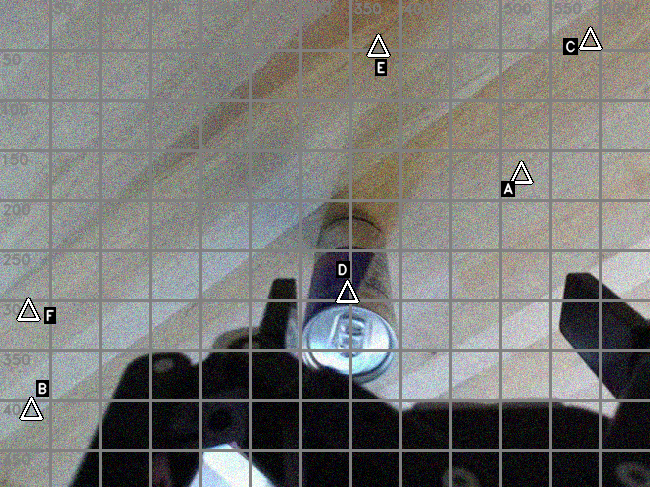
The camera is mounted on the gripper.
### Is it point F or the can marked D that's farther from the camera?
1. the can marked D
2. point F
2

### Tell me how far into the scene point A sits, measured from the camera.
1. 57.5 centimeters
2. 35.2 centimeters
2

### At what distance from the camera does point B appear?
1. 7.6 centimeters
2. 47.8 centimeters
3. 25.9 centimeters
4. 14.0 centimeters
2

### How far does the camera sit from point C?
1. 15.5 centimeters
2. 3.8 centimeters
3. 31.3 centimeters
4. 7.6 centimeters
3

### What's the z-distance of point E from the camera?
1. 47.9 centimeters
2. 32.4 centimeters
2

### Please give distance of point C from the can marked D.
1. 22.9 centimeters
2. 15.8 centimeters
1

